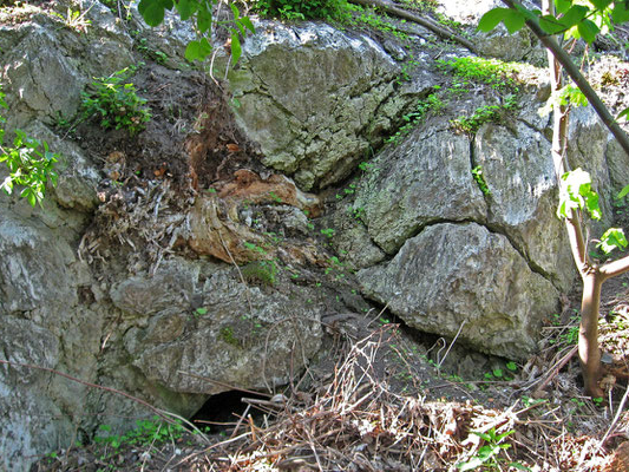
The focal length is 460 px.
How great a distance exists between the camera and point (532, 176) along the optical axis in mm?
4677

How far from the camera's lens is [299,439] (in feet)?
10.0

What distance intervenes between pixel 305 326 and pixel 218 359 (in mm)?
753

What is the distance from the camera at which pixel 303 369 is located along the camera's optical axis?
3789 millimetres

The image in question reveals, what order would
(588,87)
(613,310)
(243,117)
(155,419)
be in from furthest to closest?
1. (243,117)
2. (613,310)
3. (155,419)
4. (588,87)

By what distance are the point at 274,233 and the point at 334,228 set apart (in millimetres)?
706

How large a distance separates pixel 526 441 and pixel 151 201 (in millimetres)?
3483

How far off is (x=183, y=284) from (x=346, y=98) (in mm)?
2876

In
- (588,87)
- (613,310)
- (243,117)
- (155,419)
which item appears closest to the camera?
(588,87)

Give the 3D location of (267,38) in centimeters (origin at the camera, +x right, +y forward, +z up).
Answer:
(-53, 514, 221)

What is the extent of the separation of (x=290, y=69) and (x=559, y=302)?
3796 mm

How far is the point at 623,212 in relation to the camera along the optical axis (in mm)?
5359

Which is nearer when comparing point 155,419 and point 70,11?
point 155,419

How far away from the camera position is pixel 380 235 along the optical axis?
472cm

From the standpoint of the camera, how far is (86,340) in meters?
3.63

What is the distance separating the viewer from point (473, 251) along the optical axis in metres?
4.27

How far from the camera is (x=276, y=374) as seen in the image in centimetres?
371

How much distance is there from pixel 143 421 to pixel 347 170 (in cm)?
333

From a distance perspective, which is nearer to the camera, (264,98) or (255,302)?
(255,302)

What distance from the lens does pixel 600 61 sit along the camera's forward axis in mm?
6400

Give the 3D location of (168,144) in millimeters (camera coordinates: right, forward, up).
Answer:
(-1311, 4153, 821)

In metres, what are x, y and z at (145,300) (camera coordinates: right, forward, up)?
(-1.36, 3.73, -0.52)
